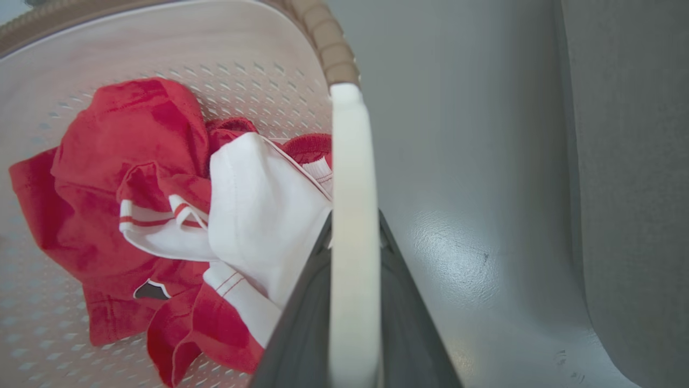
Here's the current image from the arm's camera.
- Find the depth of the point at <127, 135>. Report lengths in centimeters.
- That's 16.6 cm.
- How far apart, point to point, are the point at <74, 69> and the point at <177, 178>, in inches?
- roughly 3.5 in
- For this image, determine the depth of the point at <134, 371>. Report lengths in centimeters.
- 18.3 cm from the camera.
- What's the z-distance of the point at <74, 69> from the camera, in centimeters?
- Its depth is about 14.7 cm.
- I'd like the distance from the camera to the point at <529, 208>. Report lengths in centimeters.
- Looks like 21.6 cm.
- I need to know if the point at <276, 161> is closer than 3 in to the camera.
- no
